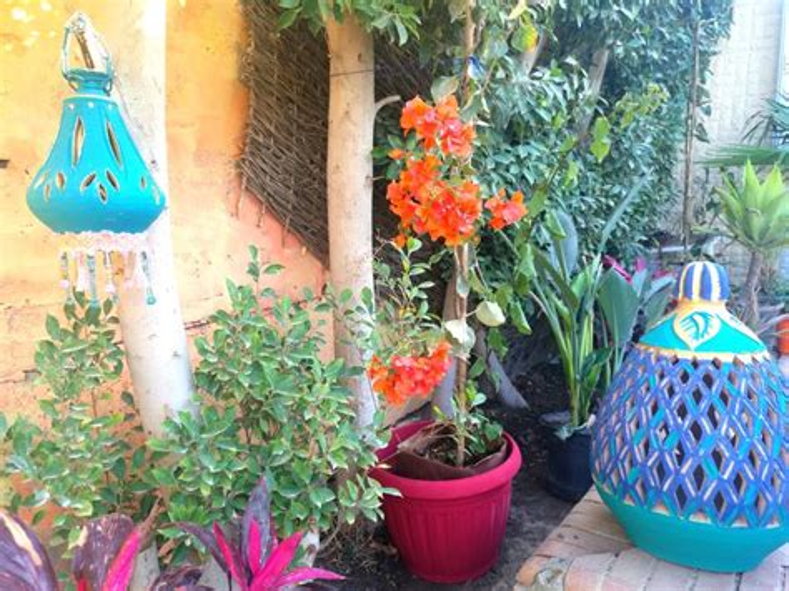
### need width of the red plastic flower pot at (x=448, y=516)
Give it in meters.
0.37 meters.

### What's the physical length of the black plastic pot at (x=568, y=463) (meters)?
0.27 meters.

### How broad is the hanging turquoise lantern at (x=97, y=177) (meters)?
0.20 meters.

### which is nearer, the hanging turquoise lantern at (x=97, y=177) or the red plastic flower pot at (x=448, y=516)
The hanging turquoise lantern.

### how long is the hanging turquoise lantern at (x=97, y=177) actually, not in the image
Give it in meters.
0.45 meters.

### I'm trying to figure out if the black plastic pot at (x=568, y=463) or the potted plant at (x=425, y=348) is closer to the camera. Which?
The potted plant.

